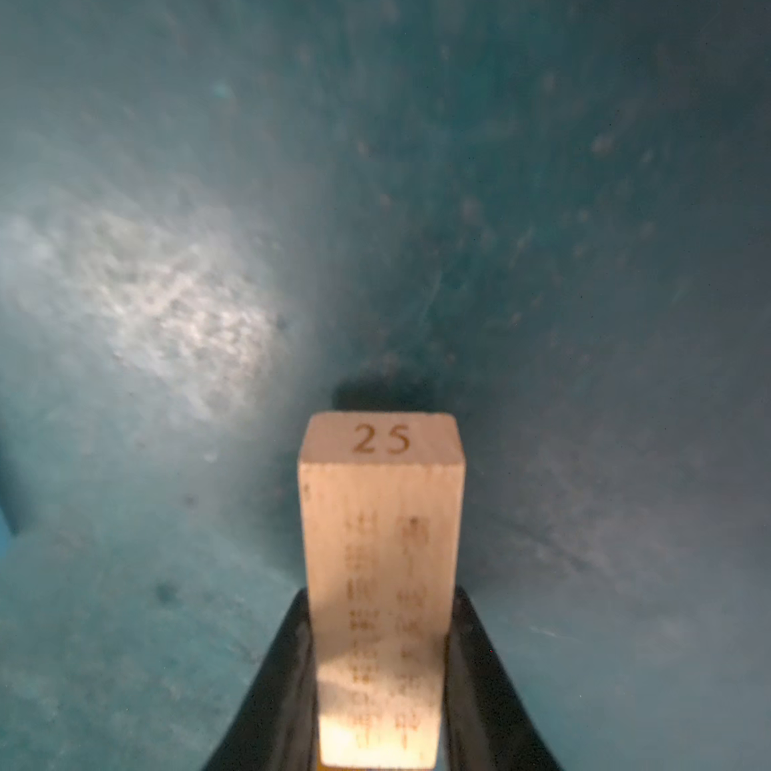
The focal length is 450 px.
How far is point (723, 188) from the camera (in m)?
0.069
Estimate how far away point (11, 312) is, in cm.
7.9
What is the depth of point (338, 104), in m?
0.065
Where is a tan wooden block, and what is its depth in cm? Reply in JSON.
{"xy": [382, 463], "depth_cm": 6.7}
